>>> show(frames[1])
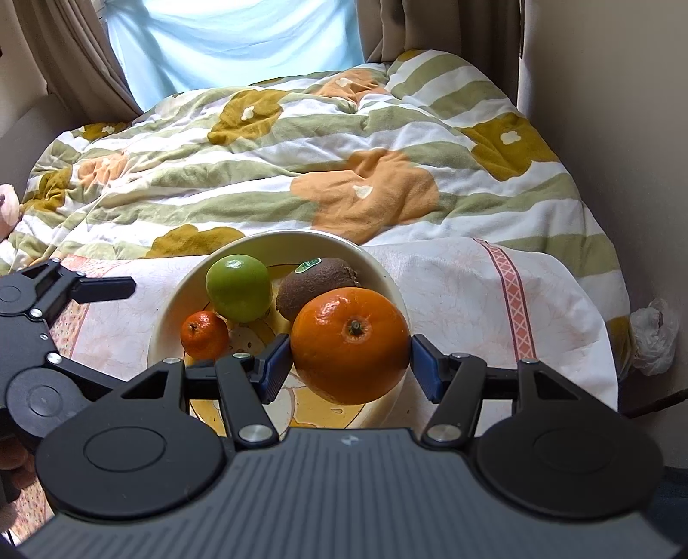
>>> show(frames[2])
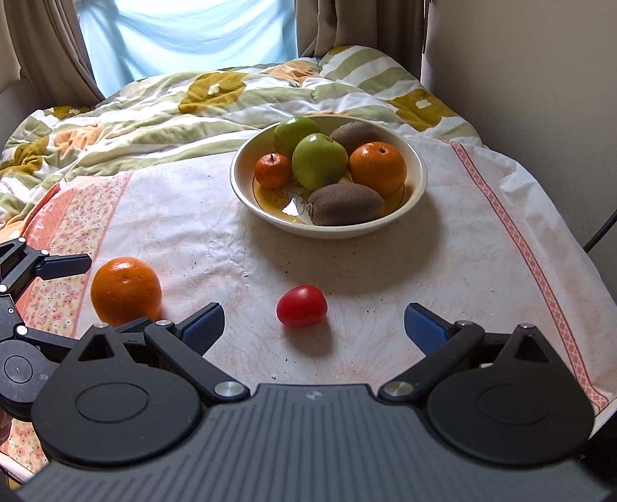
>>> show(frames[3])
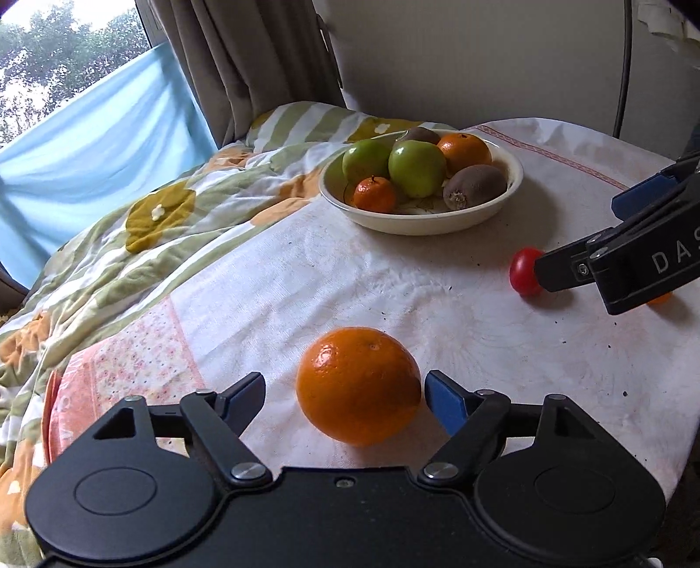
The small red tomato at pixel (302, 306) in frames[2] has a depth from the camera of 7.7 inches.
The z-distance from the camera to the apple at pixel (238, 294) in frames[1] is 9.0 inches.
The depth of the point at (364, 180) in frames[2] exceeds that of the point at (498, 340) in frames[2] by 7.5 inches.
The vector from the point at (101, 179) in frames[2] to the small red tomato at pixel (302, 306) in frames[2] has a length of 14.8 inches.
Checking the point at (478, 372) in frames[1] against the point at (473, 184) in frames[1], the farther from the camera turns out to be the point at (473, 184) in frames[1].
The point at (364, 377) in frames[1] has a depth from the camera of 4.7 inches.
